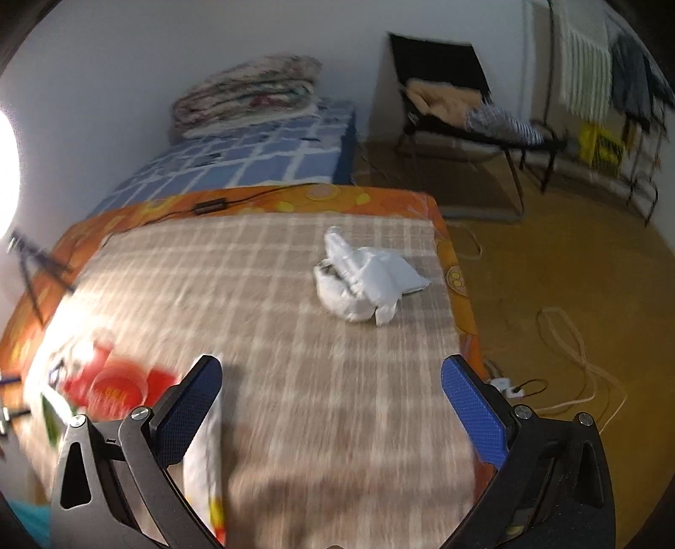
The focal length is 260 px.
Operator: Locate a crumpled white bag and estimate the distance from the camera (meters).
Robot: (367,281), 0.24 metres
